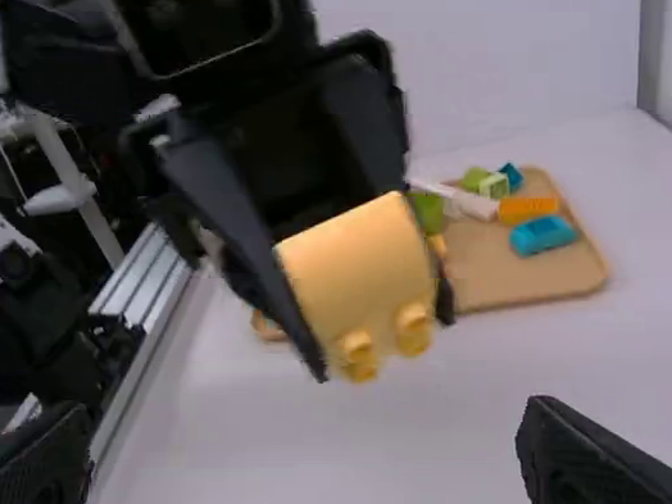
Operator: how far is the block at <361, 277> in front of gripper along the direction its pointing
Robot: 1.2 in
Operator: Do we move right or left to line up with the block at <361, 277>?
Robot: right
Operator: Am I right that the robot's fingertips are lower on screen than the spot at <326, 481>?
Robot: no
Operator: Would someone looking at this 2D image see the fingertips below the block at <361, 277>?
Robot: yes
